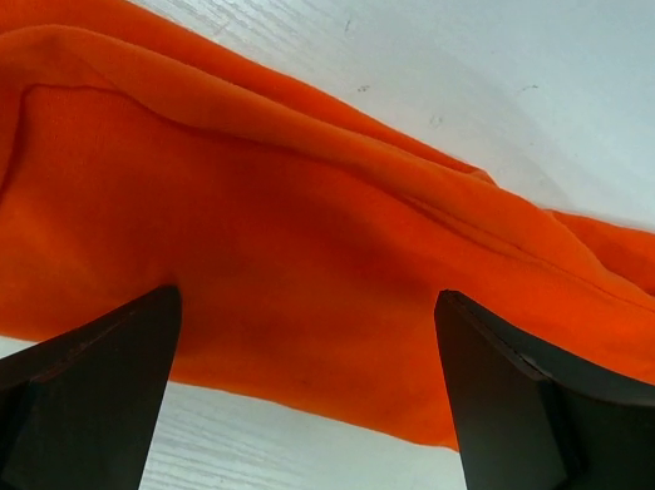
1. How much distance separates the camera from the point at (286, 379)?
Around 17.3 cm.
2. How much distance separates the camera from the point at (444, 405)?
Around 19.8 cm.
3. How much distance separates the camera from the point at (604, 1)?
Around 17.8 cm.
